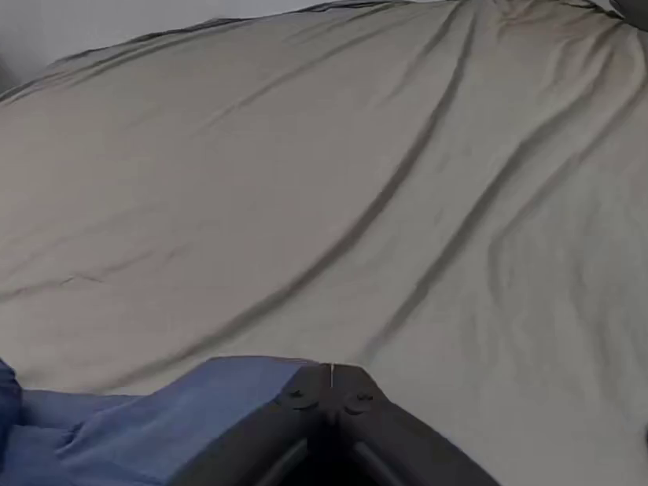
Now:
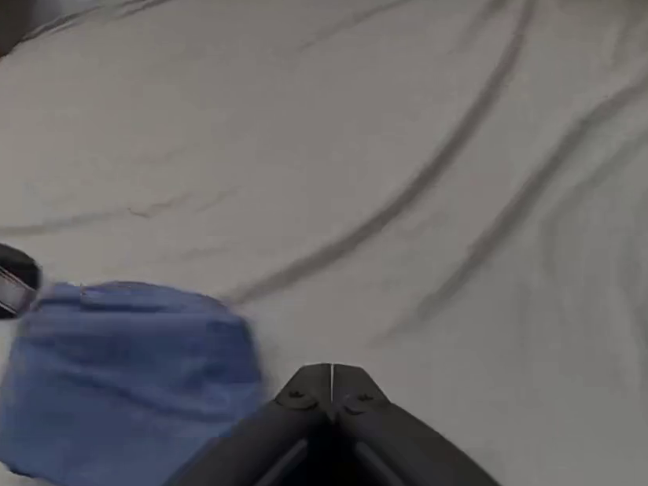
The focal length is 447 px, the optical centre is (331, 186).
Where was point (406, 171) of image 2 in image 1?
[350, 212]
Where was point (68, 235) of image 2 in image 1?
[28, 300]
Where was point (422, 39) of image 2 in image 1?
[364, 83]
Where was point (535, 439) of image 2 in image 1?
[496, 462]
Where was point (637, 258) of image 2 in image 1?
[587, 270]
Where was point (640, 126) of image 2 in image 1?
[582, 141]
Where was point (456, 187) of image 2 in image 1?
[399, 223]
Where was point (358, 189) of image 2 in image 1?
[303, 235]
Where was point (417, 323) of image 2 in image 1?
[366, 359]
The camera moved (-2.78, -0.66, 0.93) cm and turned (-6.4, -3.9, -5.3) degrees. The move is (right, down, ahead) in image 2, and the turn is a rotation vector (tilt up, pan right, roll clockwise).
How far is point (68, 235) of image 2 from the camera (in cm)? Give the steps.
Match in image 1: (28, 300)
Lens distortion: too large to triangulate
Estimated depth ~ 46.7 cm
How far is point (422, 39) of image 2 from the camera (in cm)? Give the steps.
Match in image 1: (364, 83)
Lens distortion: too large to triangulate
Estimated depth ~ 74.9 cm
